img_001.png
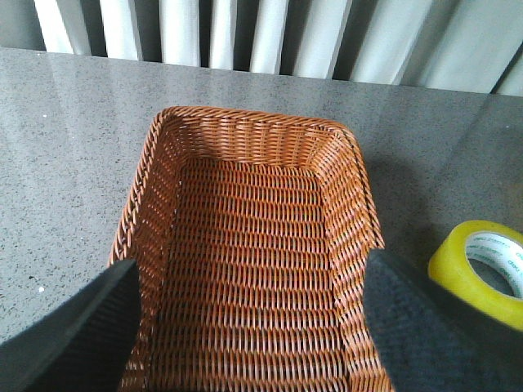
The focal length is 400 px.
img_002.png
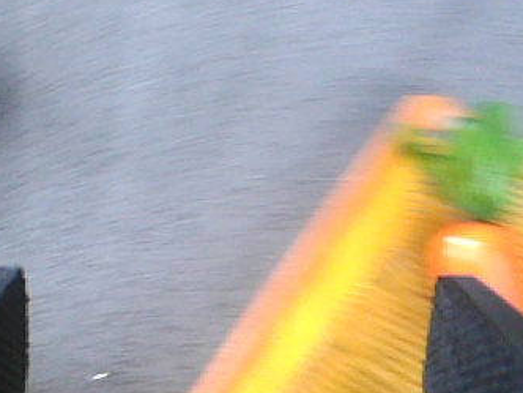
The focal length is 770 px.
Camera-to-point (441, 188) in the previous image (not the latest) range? 21.6 inches
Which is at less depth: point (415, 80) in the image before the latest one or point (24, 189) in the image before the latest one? point (24, 189) in the image before the latest one
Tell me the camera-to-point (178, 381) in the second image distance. 14.9 inches
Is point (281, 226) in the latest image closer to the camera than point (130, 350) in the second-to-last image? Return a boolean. false
